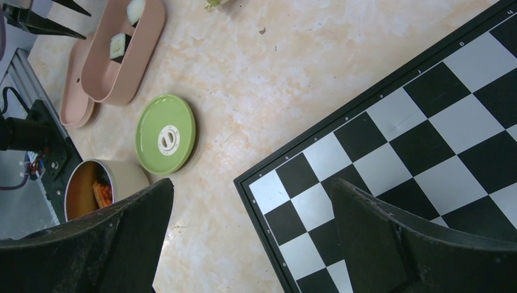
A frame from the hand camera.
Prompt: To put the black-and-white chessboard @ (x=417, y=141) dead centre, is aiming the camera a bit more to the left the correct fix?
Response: No

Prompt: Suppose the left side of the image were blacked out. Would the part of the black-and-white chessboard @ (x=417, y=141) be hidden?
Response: No

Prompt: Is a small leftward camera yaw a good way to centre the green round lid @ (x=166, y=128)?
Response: Yes

